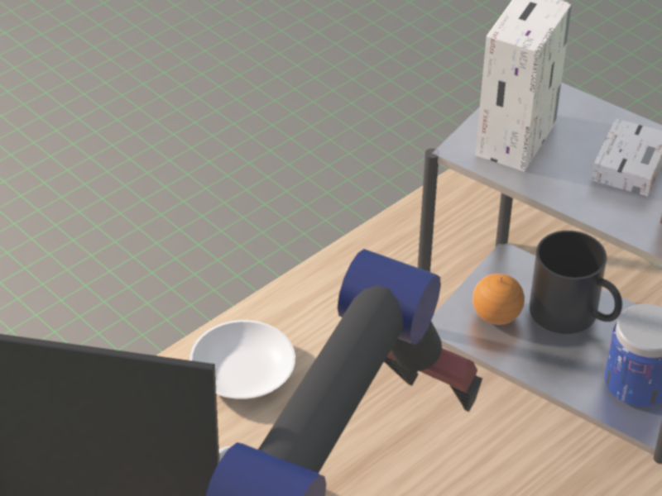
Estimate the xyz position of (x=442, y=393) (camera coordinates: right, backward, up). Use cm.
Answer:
(13.6, -214.1, -17.8)

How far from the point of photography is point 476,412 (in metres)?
2.120

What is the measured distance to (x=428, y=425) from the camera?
2105 mm

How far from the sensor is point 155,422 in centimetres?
161.2

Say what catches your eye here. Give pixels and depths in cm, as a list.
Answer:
- bowl [246,358]: 217.3 cm
- mug [568,295]: 215.2 cm

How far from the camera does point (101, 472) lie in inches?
66.09

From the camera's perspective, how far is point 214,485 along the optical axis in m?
1.483

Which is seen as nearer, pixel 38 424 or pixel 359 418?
pixel 38 424

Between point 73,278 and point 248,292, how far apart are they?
0.318 meters

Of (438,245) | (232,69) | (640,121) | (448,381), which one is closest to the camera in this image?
(448,381)

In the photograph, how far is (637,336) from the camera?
6.753 ft

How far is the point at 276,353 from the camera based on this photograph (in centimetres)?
217.1

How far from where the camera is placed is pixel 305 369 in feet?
7.107

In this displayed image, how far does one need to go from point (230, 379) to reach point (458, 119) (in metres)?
1.448

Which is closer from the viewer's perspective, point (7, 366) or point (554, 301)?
point (7, 366)

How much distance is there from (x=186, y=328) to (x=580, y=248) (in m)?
1.037

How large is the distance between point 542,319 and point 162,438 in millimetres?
717

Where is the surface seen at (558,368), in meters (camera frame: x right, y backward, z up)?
(0.280, -2.159, -0.148)
